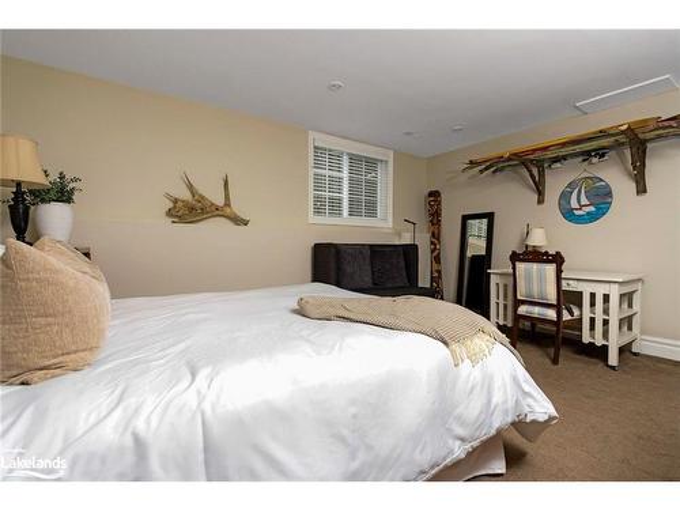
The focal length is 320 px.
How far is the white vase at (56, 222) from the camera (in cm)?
206.1
